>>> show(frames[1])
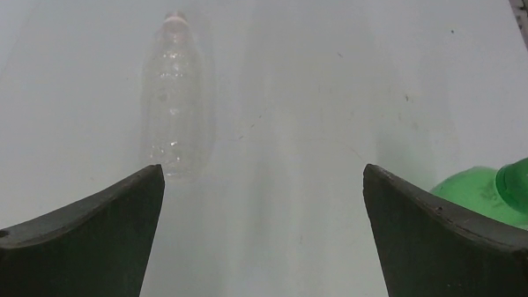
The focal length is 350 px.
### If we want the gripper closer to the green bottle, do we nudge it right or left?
Right

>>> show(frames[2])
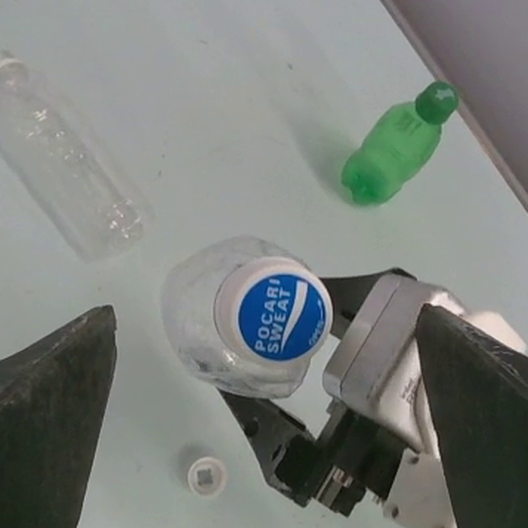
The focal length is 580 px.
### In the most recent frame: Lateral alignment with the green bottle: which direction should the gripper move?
Right

